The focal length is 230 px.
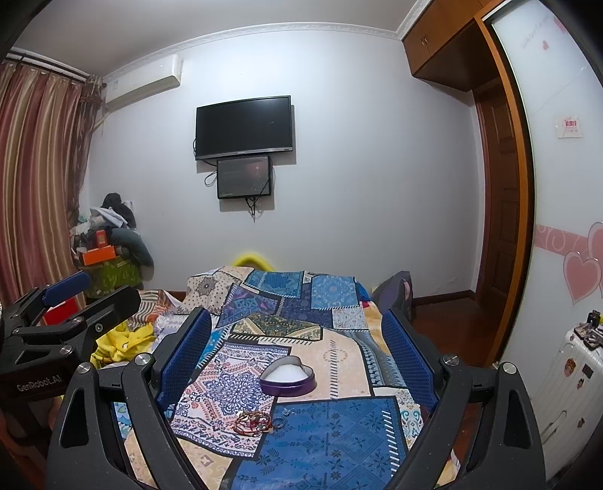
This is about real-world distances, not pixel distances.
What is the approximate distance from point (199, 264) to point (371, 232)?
136.9 centimetres

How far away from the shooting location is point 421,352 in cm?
7.8

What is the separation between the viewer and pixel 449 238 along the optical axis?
169.6cm

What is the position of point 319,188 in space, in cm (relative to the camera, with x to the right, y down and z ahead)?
(18.7, -44.0, 163.2)

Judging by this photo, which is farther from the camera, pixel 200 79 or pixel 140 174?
pixel 140 174

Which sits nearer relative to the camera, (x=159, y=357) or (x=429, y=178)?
(x=159, y=357)

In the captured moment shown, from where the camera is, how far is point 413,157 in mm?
1562

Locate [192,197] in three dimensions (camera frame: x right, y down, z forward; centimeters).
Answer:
(-78.6, -40.2, 166.0)

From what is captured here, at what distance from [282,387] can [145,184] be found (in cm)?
194.6

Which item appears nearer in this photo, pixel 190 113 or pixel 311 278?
pixel 311 278

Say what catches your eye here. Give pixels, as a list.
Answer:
- white suitcase (573, 376)

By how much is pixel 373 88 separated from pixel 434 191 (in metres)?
0.972

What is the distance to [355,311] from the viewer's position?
0.854 m

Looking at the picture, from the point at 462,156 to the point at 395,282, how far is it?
4.255ft

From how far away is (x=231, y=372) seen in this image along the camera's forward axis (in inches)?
17.42

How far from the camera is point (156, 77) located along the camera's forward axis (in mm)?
1306

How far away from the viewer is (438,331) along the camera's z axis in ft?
4.709

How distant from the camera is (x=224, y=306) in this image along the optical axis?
79.5 cm
